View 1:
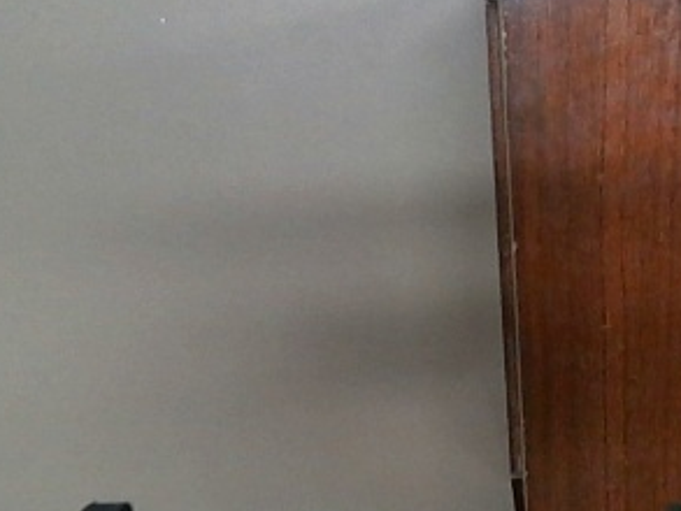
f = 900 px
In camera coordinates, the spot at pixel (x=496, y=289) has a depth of 59 cm.
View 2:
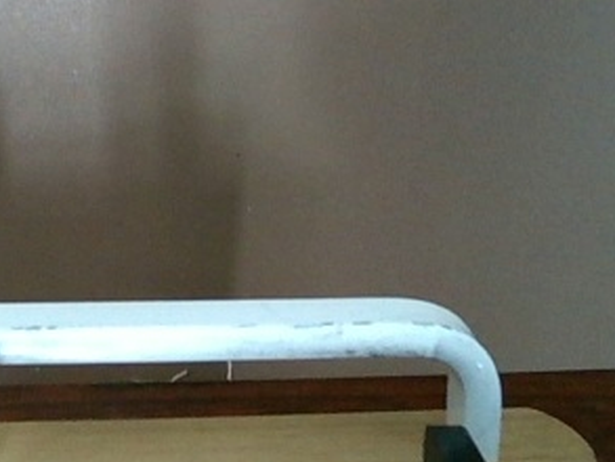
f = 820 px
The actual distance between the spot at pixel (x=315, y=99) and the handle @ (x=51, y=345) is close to 15 cm.
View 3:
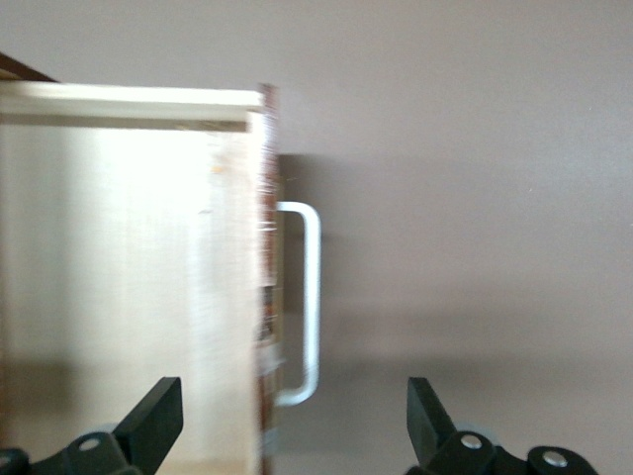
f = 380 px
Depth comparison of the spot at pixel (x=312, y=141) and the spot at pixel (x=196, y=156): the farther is the spot at pixel (x=312, y=141).
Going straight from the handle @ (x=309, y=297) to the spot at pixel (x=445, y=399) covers 21 cm.
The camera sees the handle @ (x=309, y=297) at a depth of 45 cm.
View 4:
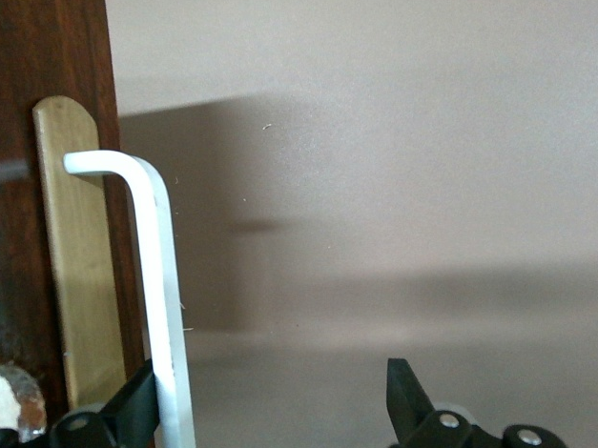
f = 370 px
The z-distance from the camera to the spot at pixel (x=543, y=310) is 25 cm.
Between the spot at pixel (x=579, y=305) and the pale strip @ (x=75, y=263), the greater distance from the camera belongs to the spot at pixel (x=579, y=305).
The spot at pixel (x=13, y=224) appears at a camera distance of 12 cm.
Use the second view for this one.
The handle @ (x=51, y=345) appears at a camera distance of 15 cm.
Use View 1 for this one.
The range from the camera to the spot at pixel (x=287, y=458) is 64 cm.
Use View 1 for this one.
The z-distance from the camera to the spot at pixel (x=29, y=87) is 59 cm.
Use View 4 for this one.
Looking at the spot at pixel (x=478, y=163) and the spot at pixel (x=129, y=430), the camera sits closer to the spot at pixel (x=129, y=430).
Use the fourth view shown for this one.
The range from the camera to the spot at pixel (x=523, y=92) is 24 cm.
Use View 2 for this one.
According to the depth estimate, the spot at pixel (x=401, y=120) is 29 cm from the camera.
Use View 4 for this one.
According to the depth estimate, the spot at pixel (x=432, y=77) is 25 cm from the camera.
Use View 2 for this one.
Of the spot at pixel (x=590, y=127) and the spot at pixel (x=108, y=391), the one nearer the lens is the spot at pixel (x=108, y=391).
